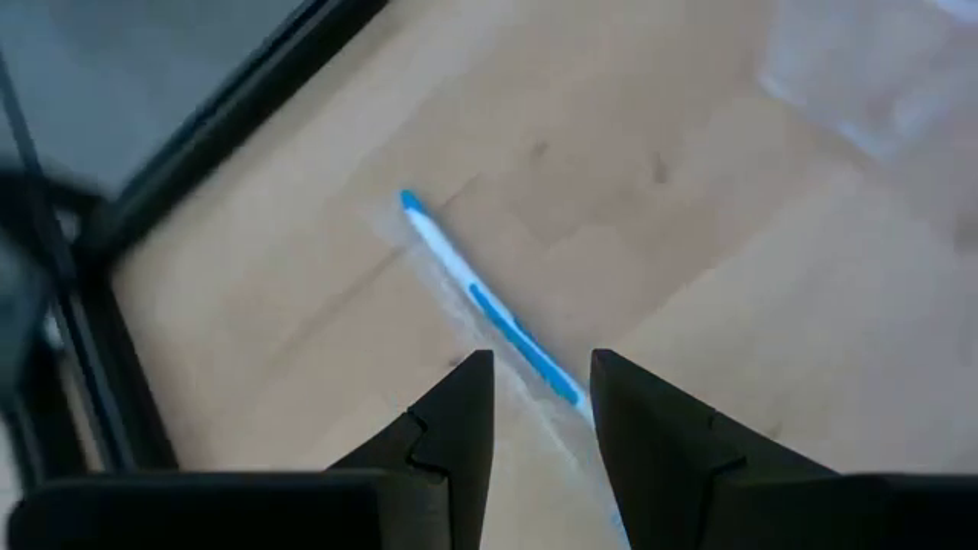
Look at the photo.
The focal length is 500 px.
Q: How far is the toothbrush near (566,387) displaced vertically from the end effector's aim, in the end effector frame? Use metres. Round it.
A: down 0.05
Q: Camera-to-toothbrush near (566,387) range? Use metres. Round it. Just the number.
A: 0.19
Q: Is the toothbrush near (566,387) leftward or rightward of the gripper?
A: right
